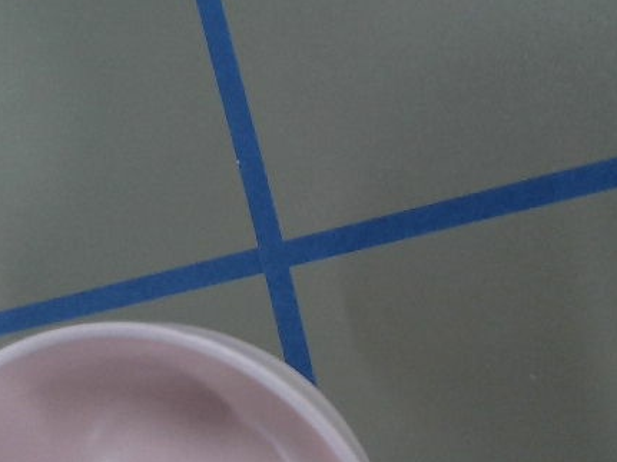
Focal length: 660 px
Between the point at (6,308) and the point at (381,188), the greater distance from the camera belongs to the point at (6,308).
